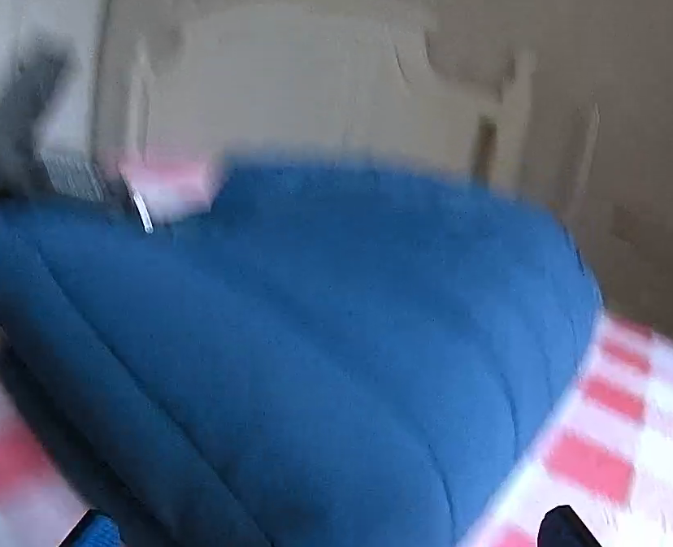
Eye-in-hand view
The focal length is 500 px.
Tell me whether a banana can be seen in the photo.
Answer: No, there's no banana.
Looking at this photo, what's the depth of the spot at (589, 145) in cm?
Answer: The spot at (589, 145) appears at a camera distance of 113.7 centimeters.
Let me know the depth of the red-and-white checked bed cover located at (653, 488). (Unit: cm)
Answer: The picture puts the red-and-white checked bed cover located at (653, 488) at a depth of 22.5 centimeters.
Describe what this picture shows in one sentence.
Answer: A blurry close view shows a padded blue fabric item with seam lines lying on a red-and-white checked cloth, with a brown cardboard-like surface behind it.
Does the spot at (471, 82) fall at a range of less than 60 centimeters from the camera?
Answer: No
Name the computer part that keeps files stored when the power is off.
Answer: The storage drive, such as an SSD
Tell me the distance from the viewpoint to the spot at (612, 15). (Unit: cm)
Answer: The distance from the camera to the spot at (612, 15) is 102.6 centimeters.
